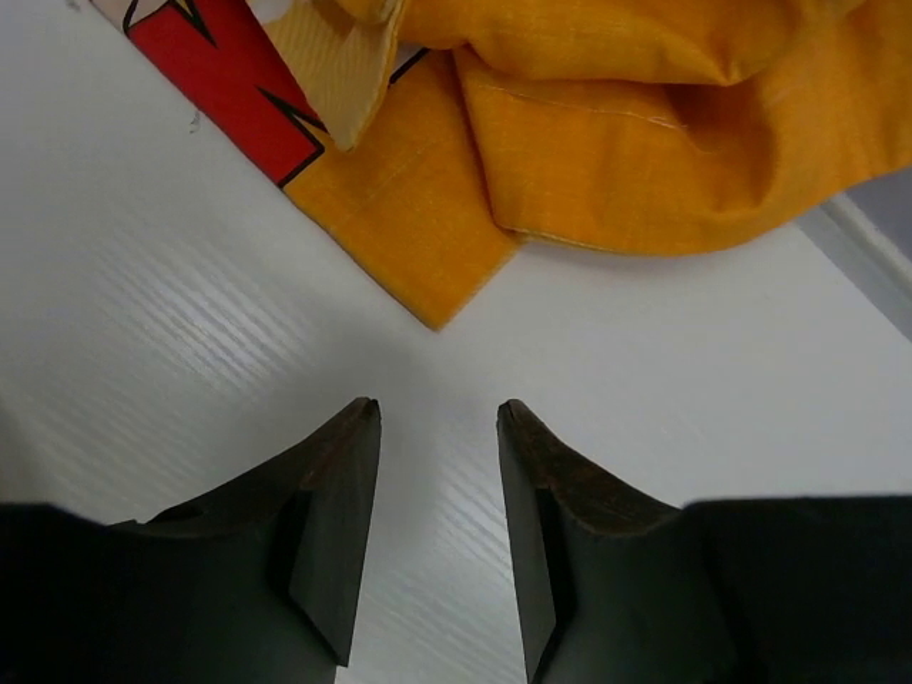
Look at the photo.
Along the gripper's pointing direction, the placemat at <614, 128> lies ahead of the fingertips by 3.6 in.
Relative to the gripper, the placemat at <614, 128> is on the right.
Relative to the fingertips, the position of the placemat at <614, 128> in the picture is higher.
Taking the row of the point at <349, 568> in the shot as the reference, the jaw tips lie above it.
